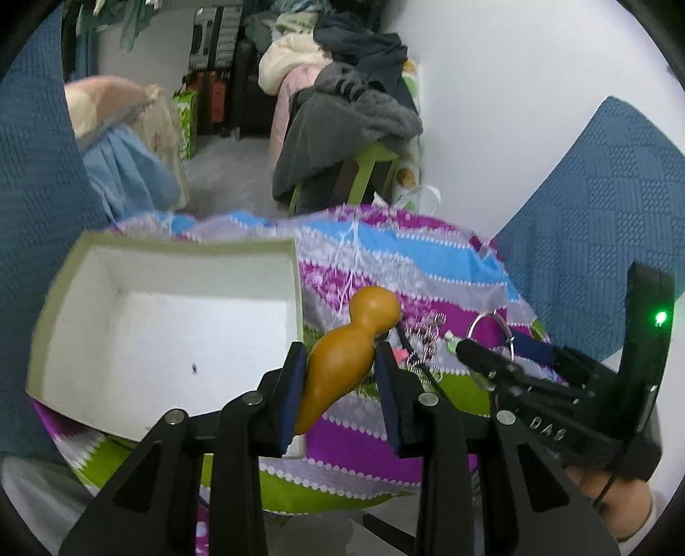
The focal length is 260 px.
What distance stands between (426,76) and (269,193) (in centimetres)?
81.9

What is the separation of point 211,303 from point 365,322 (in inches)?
8.92

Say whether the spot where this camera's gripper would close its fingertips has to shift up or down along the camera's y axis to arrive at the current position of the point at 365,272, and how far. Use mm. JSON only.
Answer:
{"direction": "up", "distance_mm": 48}

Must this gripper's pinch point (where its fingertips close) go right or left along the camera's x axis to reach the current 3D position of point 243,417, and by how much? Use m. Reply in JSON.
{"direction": "left", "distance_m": 0.028}

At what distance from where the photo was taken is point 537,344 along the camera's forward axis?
17.2cm

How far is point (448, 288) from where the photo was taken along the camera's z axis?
1.331ft

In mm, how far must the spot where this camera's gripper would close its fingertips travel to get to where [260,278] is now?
160

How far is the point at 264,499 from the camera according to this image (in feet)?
0.579

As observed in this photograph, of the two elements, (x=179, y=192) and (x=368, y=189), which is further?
(x=368, y=189)

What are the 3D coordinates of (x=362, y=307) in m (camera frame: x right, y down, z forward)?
(0.012, 0.013, 0.133)

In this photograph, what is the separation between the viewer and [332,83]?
1.918 feet

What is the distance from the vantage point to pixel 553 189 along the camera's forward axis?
0.354 metres

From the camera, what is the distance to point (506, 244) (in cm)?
46.8

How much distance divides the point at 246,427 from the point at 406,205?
775 millimetres

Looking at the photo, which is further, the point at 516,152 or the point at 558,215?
the point at 516,152

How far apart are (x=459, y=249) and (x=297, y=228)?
0.907 feet

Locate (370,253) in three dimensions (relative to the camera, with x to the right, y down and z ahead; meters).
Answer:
(0.047, -0.043, 0.393)

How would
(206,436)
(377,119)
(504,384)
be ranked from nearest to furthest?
(206,436) < (504,384) < (377,119)

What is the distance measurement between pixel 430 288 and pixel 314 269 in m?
0.178

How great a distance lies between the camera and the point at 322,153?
2.182ft

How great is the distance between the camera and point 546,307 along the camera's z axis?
1.239 feet

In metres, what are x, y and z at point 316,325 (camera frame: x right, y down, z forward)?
(-0.026, 0.049, 0.295)

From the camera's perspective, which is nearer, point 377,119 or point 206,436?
point 206,436

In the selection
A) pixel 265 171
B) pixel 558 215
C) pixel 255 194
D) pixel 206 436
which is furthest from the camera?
pixel 265 171

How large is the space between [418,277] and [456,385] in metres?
0.167

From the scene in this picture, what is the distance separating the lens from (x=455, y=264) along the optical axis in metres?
0.419

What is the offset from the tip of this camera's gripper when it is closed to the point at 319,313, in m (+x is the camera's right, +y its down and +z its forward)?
(-0.022, 0.001, 0.164)
